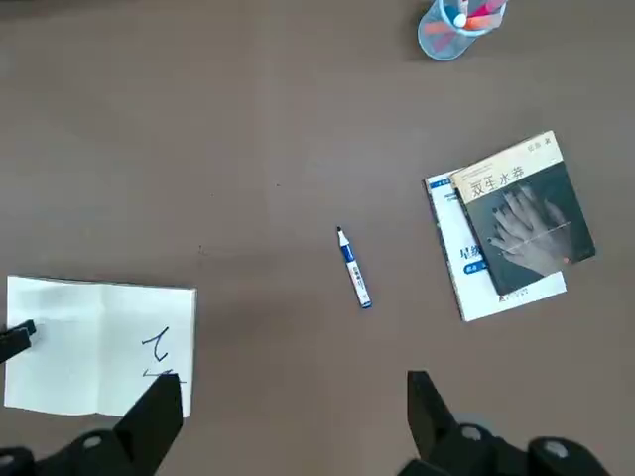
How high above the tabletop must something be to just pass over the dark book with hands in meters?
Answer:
0.032
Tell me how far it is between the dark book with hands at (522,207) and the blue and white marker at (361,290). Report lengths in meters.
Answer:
0.279
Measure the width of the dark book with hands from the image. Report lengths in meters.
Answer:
0.164
